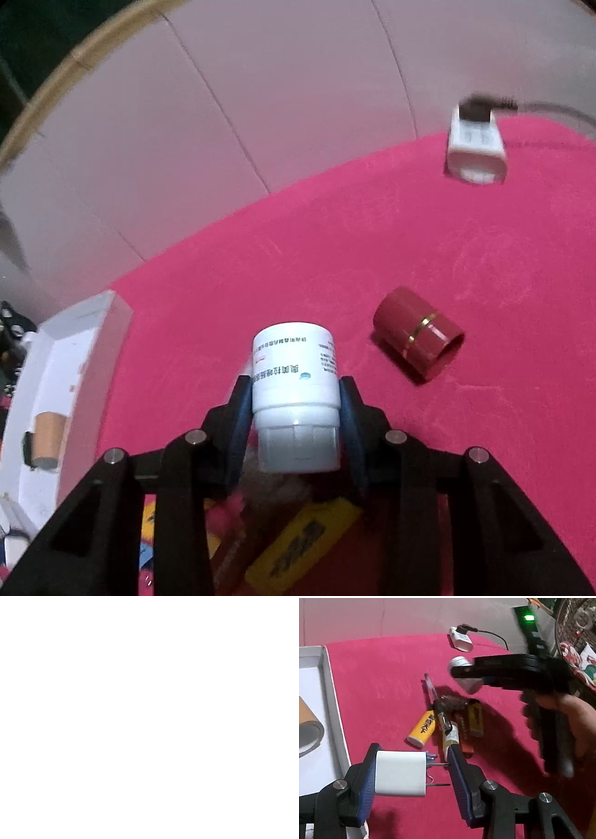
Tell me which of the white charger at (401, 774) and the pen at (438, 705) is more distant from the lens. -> the pen
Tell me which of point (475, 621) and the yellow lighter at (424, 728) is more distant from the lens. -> point (475, 621)
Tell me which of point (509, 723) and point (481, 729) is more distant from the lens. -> point (509, 723)
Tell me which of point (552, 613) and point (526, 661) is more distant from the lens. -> point (552, 613)
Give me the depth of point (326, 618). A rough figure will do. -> 30cm
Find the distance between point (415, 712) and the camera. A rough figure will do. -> 28cm
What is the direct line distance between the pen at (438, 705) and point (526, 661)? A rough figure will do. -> 14cm
